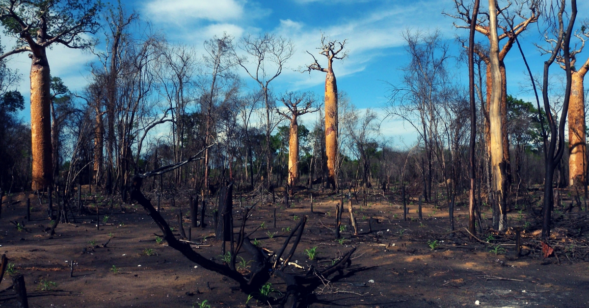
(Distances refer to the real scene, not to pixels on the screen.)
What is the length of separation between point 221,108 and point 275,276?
57.9 feet

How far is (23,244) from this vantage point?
7.98 meters

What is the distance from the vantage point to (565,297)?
5160mm

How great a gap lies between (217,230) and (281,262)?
2467 millimetres

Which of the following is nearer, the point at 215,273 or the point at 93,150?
the point at 215,273

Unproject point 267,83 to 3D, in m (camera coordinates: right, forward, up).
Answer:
(-1.38, 22.27, 3.59)

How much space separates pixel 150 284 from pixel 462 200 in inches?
494

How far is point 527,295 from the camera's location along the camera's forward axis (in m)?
5.25

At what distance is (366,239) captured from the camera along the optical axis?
8727 millimetres

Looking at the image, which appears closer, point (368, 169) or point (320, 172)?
point (368, 169)

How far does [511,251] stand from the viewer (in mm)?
7590

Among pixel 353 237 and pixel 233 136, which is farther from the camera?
pixel 233 136

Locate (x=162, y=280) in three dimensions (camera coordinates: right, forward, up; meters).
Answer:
(-1.77, 5.87, -1.69)

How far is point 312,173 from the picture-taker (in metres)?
30.7

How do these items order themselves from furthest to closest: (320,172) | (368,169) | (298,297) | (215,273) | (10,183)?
1. (320,172)
2. (368,169)
3. (10,183)
4. (215,273)
5. (298,297)

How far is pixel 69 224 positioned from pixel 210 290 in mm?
6537

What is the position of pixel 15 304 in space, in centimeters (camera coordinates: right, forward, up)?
(-297, 468, -161)

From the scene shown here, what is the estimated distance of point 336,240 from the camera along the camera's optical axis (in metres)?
8.63

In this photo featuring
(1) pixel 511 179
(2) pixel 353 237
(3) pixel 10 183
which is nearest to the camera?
(2) pixel 353 237

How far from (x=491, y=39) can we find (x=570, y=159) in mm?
16870

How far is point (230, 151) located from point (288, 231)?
11.6 meters

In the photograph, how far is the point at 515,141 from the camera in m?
27.0

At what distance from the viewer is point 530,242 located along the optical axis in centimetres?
759
